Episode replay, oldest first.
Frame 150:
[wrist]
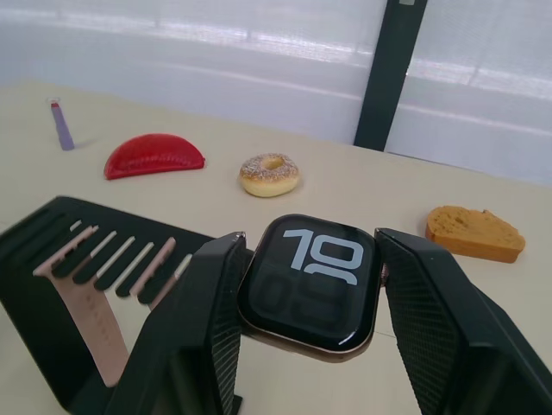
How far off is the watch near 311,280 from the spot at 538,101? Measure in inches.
29.6 inches
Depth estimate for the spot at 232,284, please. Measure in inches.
3.1 inches
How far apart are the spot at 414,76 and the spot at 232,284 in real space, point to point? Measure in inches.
27.9 inches
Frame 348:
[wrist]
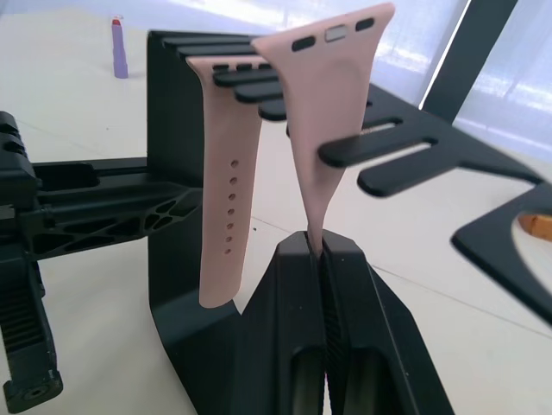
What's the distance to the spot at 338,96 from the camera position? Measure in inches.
2.6 inches
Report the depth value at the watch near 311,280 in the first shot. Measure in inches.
3.5 inches
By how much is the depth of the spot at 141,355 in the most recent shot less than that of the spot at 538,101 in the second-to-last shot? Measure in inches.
16.8 inches
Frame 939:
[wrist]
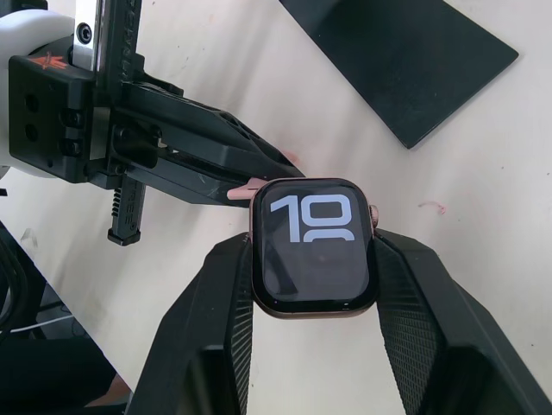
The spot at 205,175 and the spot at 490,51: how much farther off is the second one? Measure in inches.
1.1 inches
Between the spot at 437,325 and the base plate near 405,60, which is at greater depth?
The base plate near 405,60
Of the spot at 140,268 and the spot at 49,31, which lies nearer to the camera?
The spot at 49,31
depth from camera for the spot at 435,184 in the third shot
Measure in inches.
6.1 inches
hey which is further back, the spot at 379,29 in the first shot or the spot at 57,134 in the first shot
The spot at 379,29 in the first shot
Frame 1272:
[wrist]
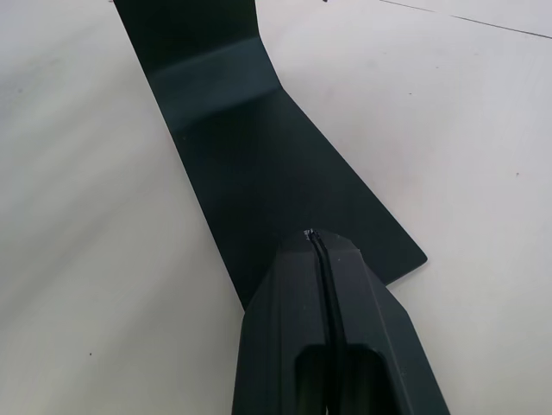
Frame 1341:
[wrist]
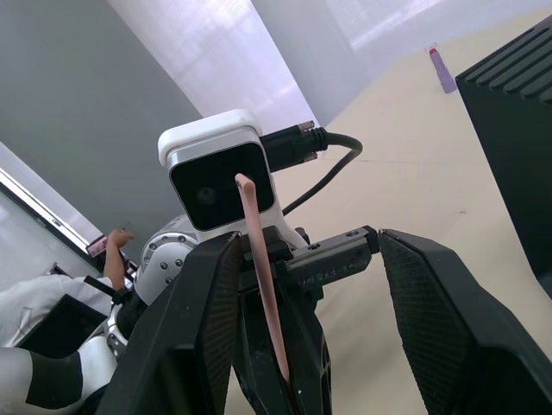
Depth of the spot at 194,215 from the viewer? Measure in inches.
6.0 inches
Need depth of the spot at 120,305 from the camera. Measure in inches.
12.2 inches
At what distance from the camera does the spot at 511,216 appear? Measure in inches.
7.4 inches
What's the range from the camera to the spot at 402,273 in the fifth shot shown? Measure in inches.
3.3 inches
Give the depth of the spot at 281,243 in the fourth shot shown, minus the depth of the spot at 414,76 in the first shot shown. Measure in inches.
-22.6 inches
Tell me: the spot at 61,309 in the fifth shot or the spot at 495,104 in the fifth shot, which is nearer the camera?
The spot at 495,104 in the fifth shot
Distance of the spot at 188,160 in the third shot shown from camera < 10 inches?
Yes
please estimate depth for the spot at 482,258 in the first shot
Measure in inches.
15.9 inches
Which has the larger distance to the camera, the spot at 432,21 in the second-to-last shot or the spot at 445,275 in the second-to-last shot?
The spot at 432,21 in the second-to-last shot
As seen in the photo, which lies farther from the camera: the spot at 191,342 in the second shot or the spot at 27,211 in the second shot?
The spot at 191,342 in the second shot
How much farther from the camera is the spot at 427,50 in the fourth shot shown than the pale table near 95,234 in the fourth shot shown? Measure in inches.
1.5 inches
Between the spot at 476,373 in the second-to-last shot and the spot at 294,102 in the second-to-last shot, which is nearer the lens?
The spot at 476,373 in the second-to-last shot
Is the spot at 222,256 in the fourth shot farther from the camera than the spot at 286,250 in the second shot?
Yes
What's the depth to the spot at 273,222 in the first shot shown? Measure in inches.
4.3 inches
